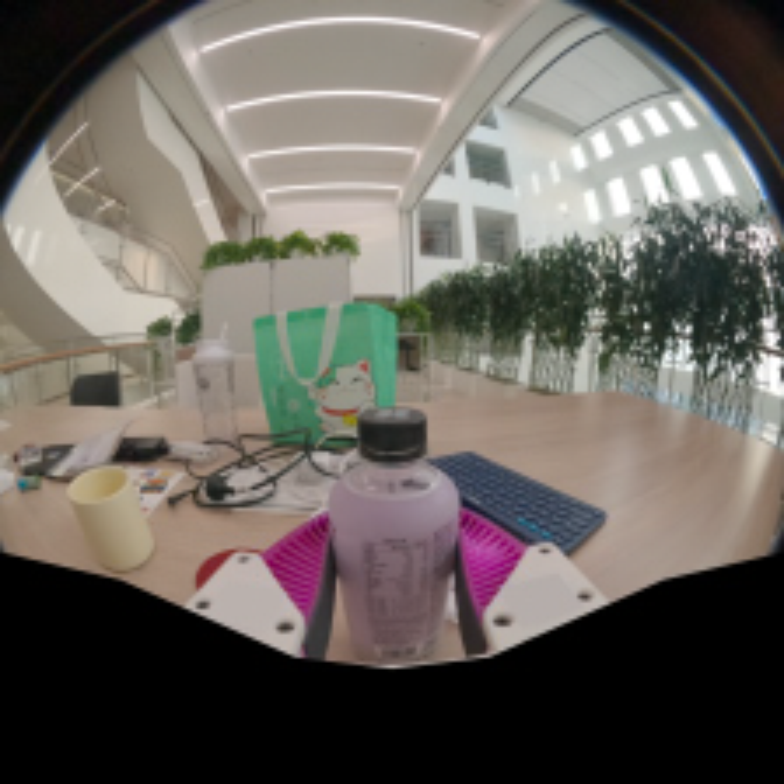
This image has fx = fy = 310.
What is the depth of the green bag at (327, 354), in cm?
55.7
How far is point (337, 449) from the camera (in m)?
0.52
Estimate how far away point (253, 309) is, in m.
2.76
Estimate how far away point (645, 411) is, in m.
0.76
